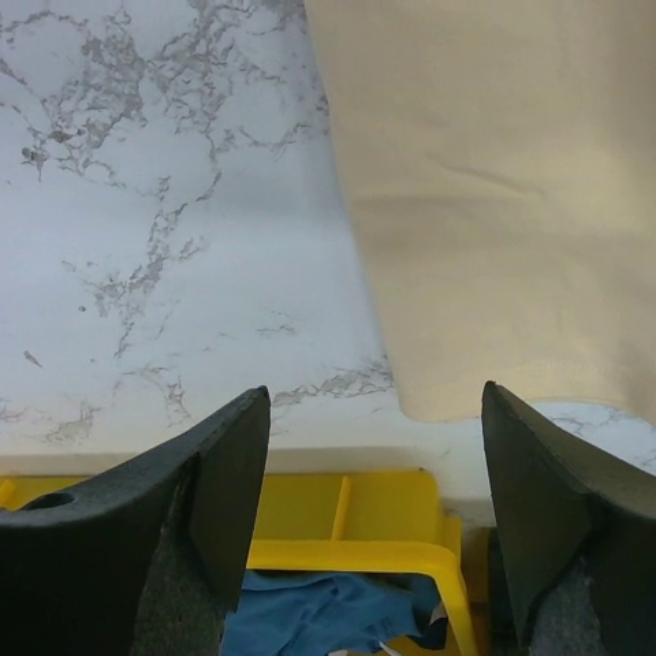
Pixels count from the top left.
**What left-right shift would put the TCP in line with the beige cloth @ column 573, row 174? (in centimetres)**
right 6.8 cm

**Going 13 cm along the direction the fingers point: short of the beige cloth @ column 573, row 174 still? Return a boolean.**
false

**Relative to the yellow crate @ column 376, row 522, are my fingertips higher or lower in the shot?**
higher

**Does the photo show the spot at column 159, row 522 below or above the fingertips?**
below

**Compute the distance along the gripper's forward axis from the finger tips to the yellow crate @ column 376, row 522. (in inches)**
around 0.9 in

